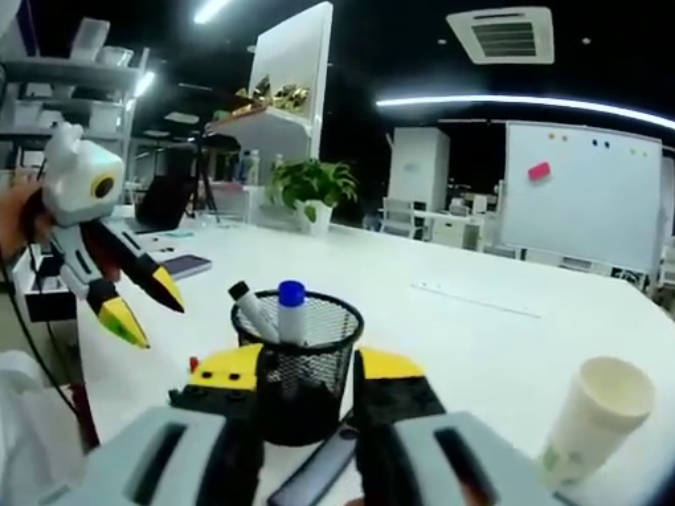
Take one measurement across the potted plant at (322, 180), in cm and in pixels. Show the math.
Physical size ≈ 28.4 cm
Edges: (291, 208), (343, 163)
Size in the image = sqrt((343 - 291)^2 + (208 - 163)^2) = 69 px
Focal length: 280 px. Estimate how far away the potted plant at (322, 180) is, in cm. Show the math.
Depth = focal length * physical size / size in the image = 280 * 28.4 / 69 = 115.2 cm
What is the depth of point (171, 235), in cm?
80.9
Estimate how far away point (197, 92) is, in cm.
108.4
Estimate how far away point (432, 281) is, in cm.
59.7
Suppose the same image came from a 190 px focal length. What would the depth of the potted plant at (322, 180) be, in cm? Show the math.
Depth = focal length * physical size / size in the image = 190 * 28.4 / 69 = 78.2 cm
